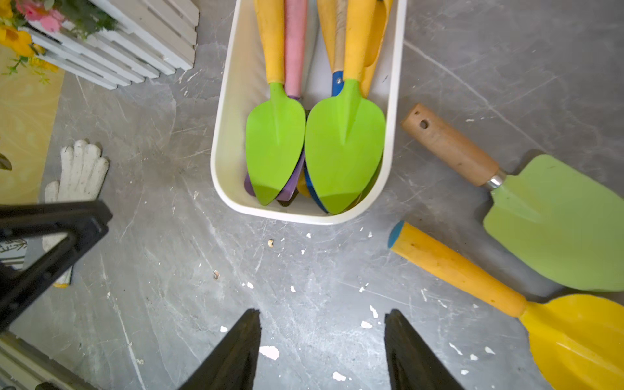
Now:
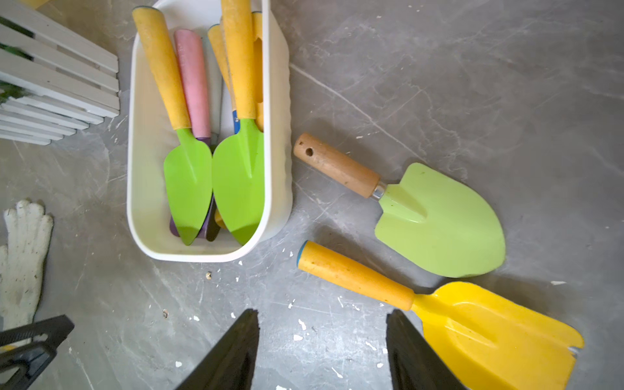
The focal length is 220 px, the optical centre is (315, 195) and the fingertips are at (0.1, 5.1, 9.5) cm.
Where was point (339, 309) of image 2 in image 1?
[421, 302]
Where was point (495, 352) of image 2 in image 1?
out of view
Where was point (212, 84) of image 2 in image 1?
[307, 43]
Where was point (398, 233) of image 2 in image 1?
[512, 230]
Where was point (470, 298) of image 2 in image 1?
[600, 316]
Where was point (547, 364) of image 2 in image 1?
out of view
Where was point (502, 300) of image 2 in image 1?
out of view
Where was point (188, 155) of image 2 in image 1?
[276, 112]
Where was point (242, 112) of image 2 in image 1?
[351, 72]
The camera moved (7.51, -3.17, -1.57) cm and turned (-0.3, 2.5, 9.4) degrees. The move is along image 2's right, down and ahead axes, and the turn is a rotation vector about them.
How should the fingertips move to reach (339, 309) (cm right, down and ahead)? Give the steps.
In image 1: (421, 302)
Lens distortion: small
Corrected for the turn = (421, 302) rotated by (0.3, -2.5, -9.4) degrees = (425, 281)
Shift in x = 425 - 339 = 86 px
Pixels from centre = 425 - 315 = 110 px
Depth = (focal length * move right - pixels from centre * move ahead) / shift = (220 * 7.51 - 110 * (-1.57)) / 86 = (1652.2 - (-172.7)) / 86 = 1824.9 / 86 = 21.2 cm
Right of the camera ≈ 2.3 cm
Down from the camera ≈ 10.2 cm
Offset = (right, down, depth) - fingertips = (2.3, 10.2, 21.2) - (0.1, 5.1, 9.5) = (2.2, 5.1, 11.7) cm
Between the fingers? no
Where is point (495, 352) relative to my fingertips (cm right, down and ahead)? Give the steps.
In image 1: out of view, so can't triangulate
Depth ≈ 16.1 cm
Right of the camera ≈ 13.2 cm
Down from the camera ≈ 10.8 cm
Offset = (right, down, depth) - fingertips = (13.2, 10.8, 16.1) - (0.1, 5.1, 9.5) = (13.1, 5.7, 6.6) cm
Between the fingers? no
